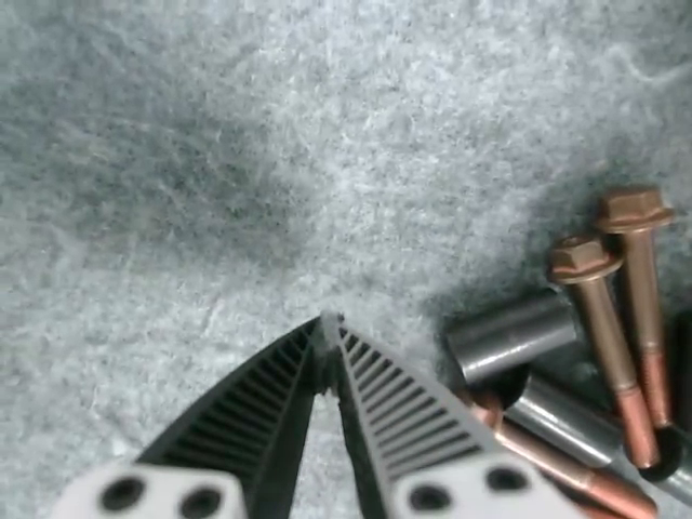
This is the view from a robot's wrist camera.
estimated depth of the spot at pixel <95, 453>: 153 mm
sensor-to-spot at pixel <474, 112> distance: 142 mm
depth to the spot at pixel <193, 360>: 150 mm
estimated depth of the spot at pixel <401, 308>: 149 mm
